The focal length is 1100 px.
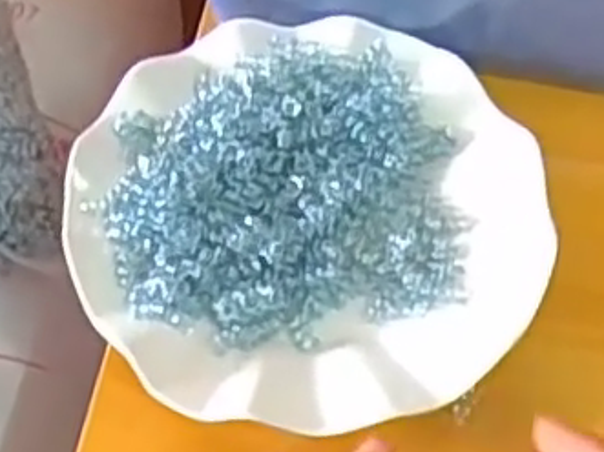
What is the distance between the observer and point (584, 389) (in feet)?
1.403

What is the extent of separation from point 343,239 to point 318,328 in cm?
3.7

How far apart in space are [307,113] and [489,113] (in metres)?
0.074

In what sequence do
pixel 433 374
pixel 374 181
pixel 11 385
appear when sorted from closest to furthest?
1. pixel 433 374
2. pixel 374 181
3. pixel 11 385

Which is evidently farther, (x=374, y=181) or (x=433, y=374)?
(x=374, y=181)

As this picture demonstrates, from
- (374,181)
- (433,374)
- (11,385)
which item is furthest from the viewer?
(11,385)

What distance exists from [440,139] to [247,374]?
13.3 centimetres

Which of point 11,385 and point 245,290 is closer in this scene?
point 245,290

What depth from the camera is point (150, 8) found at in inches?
26.68

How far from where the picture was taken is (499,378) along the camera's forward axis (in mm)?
422

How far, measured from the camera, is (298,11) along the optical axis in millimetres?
479

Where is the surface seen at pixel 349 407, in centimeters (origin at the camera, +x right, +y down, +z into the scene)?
(1.6, 6.5, 39.9)

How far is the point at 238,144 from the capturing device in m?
0.445

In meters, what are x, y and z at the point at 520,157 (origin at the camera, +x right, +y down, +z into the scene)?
(0.085, -0.027, 0.452)

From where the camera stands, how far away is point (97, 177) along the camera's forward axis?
0.439m

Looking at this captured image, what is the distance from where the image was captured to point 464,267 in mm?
435

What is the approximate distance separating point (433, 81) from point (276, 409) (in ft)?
0.528

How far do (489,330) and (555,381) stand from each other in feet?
0.111

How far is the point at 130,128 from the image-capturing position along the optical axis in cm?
45.3

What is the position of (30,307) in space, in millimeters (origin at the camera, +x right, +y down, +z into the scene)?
(-135, 40, 534)

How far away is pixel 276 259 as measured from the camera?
428 millimetres

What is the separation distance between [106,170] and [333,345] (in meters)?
0.115
